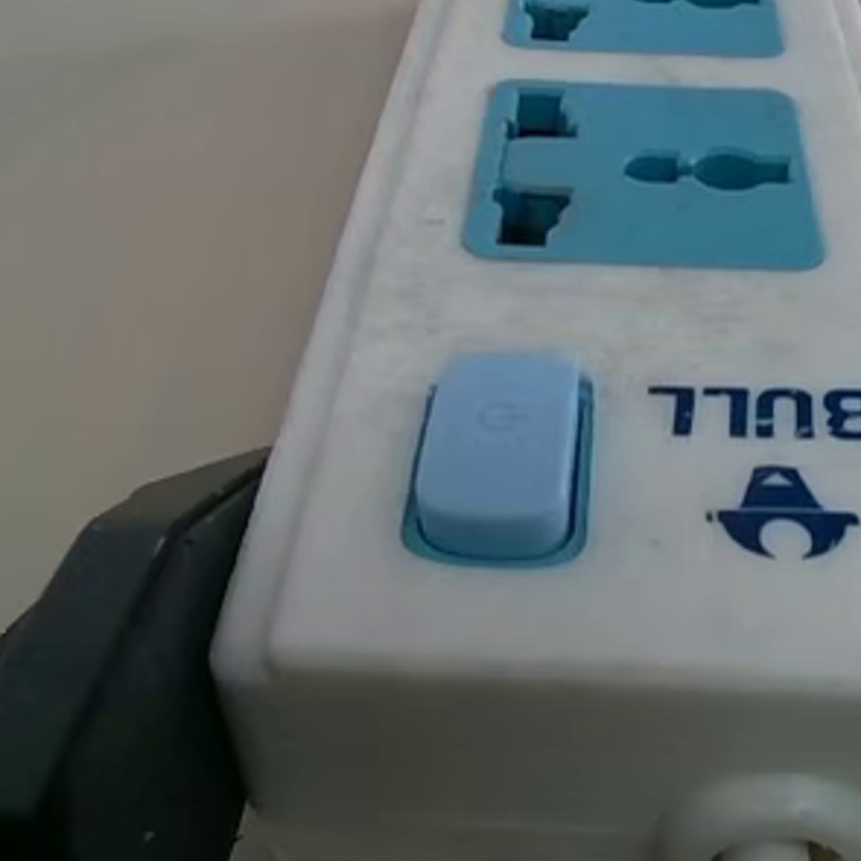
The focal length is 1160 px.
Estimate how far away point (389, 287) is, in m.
0.097
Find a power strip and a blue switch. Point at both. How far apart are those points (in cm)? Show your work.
Power strip: pixel (634, 576), depth ~ 7.5 cm
Blue switch: pixel (497, 480), depth ~ 7.6 cm
Offset in the image plane ~ 1.1 cm
Depth offset = 7.6 - 7.5 = 0.1 cm
Distance = sqrt(offset in the image plane**2 + depth offset**2) = sqrt(1.1**2 + 0.1**2) = 1.1 cm
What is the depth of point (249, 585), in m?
0.075
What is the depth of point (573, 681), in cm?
7.0
